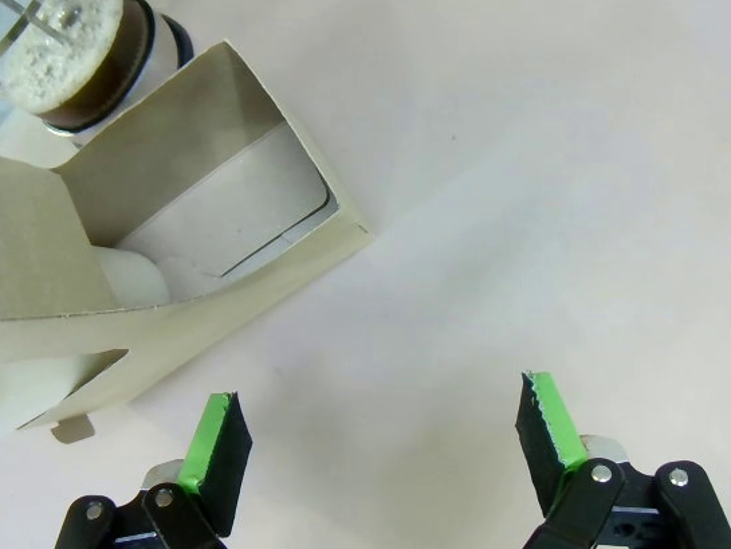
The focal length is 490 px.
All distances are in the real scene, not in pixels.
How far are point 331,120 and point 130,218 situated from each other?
124 millimetres

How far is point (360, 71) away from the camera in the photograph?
25.3 cm

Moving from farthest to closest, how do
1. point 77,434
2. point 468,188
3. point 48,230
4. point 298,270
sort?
point 77,434, point 468,188, point 298,270, point 48,230

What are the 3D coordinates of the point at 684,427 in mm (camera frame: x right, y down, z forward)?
(170, 83, 212)

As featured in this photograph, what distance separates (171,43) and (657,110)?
27.6cm

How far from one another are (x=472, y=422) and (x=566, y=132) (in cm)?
15.7

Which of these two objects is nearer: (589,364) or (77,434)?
(589,364)

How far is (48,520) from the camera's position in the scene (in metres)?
0.273

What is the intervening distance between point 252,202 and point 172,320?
0.107 meters

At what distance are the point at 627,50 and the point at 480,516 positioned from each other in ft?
0.880

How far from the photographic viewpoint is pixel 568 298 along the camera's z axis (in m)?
0.228

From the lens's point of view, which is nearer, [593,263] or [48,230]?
[48,230]

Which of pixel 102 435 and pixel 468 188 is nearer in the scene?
pixel 468 188

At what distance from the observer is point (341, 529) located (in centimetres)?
23.9

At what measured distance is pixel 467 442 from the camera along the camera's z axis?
0.761 ft

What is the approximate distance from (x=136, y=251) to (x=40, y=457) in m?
0.173

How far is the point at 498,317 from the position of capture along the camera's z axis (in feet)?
0.766

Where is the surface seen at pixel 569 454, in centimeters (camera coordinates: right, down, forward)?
(4.5, 4.0, 9.7)

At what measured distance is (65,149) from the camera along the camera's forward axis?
28.4 cm

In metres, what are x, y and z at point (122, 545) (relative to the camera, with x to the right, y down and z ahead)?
(-0.052, 0.058, 0.083)

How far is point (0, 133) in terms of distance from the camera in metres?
0.299

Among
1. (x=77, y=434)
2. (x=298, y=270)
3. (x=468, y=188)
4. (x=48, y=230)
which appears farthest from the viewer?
(x=77, y=434)

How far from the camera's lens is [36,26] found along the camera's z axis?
15.1 centimetres
